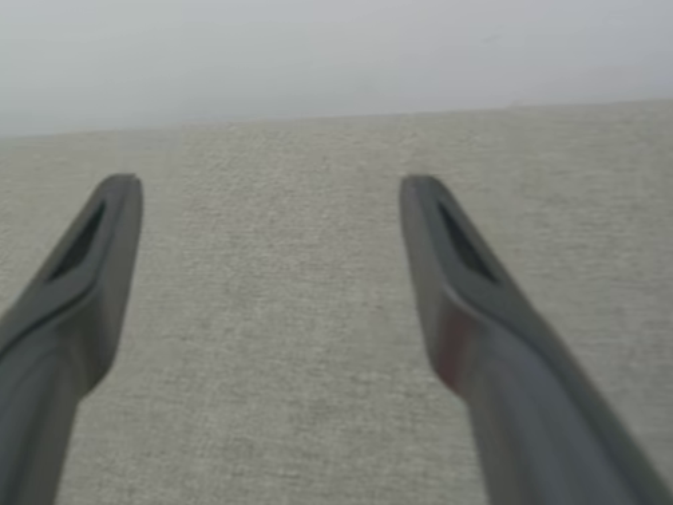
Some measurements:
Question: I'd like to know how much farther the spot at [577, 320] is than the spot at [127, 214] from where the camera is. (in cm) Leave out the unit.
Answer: 18.0

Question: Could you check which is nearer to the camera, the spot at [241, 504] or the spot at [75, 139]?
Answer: spot at [241, 504]

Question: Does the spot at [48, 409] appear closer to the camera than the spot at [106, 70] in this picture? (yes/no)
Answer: yes

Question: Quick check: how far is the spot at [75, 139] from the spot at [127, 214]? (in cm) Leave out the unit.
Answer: 43.7

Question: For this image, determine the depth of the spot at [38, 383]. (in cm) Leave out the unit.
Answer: 7.0

